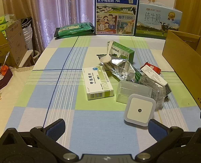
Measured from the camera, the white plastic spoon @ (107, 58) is 40 centimetres away.
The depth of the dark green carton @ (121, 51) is 44 centimetres.
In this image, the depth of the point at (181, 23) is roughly 72 centimetres.
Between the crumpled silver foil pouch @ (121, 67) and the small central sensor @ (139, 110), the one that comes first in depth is the small central sensor.
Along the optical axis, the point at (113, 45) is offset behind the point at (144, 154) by 41 centimetres.
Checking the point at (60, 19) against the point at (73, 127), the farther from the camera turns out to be the point at (60, 19).
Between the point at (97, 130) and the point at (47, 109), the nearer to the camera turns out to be the point at (97, 130).
